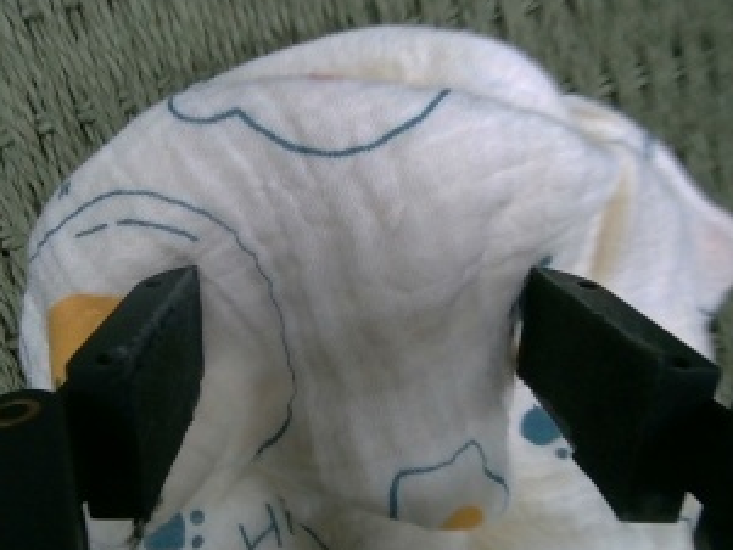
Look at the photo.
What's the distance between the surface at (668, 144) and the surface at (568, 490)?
9.0 centimeters
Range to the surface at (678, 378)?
6.9 centimeters
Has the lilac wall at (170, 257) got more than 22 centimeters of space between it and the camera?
not in the image
